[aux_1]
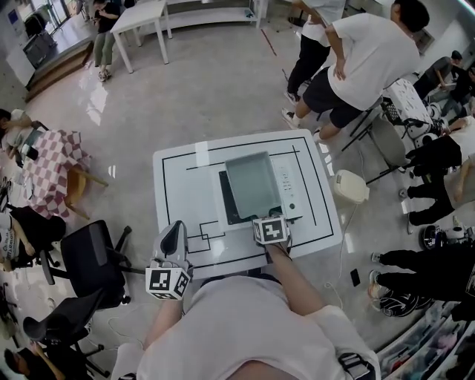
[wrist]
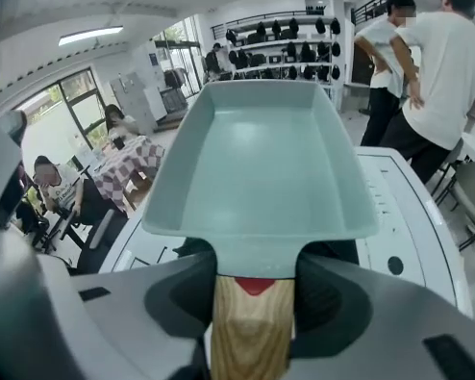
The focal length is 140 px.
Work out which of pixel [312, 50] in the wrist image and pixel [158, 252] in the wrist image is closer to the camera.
That's pixel [158, 252] in the wrist image.
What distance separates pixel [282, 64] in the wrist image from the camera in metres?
It's roughly 2.02 m from the lens.
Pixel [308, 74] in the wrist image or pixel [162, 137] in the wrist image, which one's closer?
Pixel [308, 74] in the wrist image is closer to the camera.
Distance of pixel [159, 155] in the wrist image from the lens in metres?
About 1.39 m.
